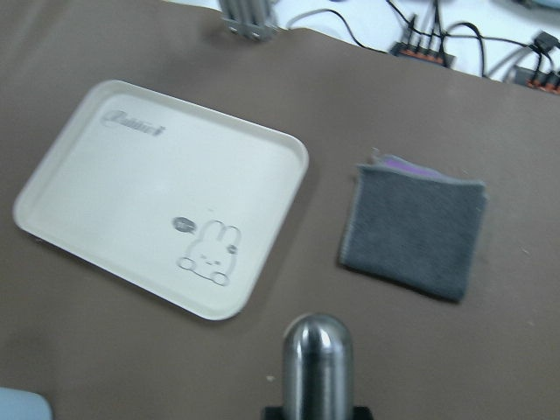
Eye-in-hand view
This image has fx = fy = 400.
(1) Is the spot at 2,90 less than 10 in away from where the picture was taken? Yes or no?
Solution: no
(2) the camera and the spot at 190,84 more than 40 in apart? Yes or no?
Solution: no
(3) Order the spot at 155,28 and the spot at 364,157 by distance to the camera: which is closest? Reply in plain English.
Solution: Of the spot at 155,28 and the spot at 364,157, the lower depth value goes to the spot at 364,157.
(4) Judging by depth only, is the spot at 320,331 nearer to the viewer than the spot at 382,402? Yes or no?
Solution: yes
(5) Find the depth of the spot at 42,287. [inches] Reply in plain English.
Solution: The spot at 42,287 sits 18 in from the camera.
